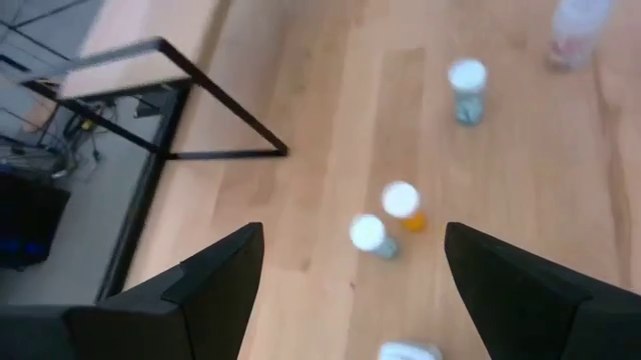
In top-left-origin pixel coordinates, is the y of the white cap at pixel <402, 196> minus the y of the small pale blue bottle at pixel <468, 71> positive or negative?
positive
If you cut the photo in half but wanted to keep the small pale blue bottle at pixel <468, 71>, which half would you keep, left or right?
right
